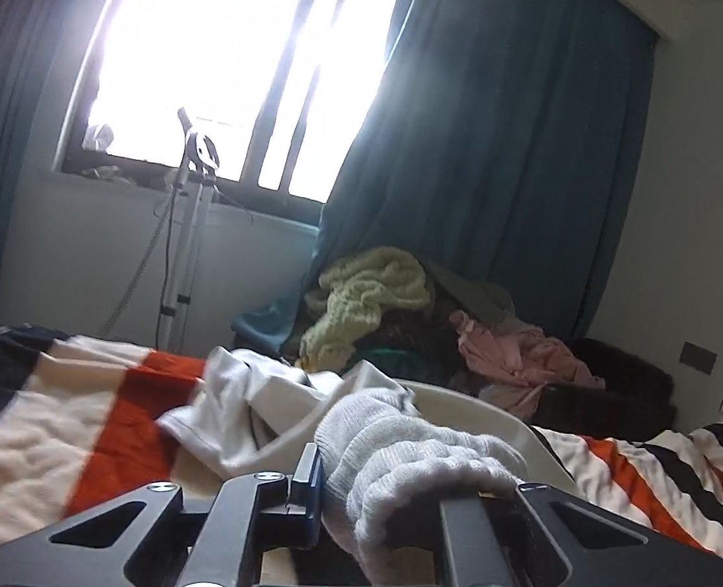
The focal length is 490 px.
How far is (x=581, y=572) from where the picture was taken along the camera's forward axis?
0.195ft

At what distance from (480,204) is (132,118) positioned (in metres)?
1.50

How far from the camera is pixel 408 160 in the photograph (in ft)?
6.04

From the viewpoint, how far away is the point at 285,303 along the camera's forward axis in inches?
69.01

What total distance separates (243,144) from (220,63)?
39.4cm

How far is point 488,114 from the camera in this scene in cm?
186.6

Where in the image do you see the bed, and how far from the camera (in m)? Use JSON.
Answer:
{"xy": [36, 445], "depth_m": 0.389}

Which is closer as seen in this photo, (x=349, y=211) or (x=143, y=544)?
(x=143, y=544)

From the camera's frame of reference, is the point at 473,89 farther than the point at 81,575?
Yes

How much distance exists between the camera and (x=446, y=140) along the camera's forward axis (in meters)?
1.86

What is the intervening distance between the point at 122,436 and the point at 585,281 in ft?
6.90

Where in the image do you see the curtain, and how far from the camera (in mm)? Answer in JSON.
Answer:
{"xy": [507, 142], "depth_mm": 1932}

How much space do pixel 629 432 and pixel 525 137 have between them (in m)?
1.24

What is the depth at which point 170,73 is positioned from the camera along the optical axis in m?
1.85

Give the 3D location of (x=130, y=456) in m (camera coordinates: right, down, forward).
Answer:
(-0.239, 0.164, 0.447)

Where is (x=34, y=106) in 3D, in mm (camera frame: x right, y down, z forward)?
(-1340, -816, 1603)

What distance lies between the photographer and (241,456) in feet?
1.60

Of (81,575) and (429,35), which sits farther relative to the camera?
(429,35)

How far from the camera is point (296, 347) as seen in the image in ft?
5.16
